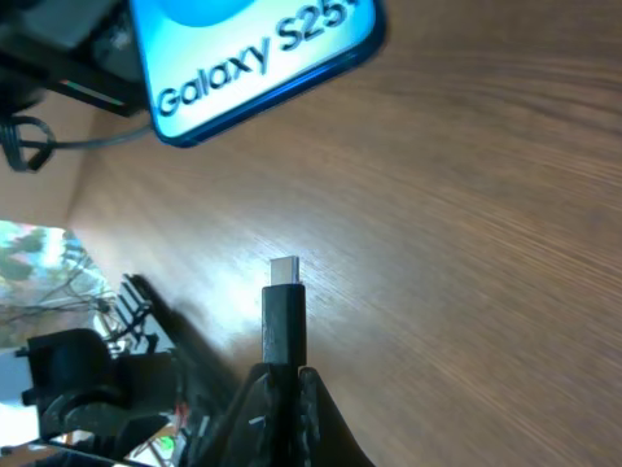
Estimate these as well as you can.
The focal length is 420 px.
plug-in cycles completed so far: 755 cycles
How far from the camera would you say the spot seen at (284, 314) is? Somewhere near 3.9 inches.
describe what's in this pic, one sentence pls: A black gripper holds a black USB-C style connector over a brown wood-grain table, with a phone showing "Galaxy S25" on its screen at the top and other dark equipment at the left.
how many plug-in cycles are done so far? 755 cycles
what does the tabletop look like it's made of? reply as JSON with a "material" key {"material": "wood or wood-look laminate"}
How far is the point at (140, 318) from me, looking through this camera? About 20.4 inches from the camera.
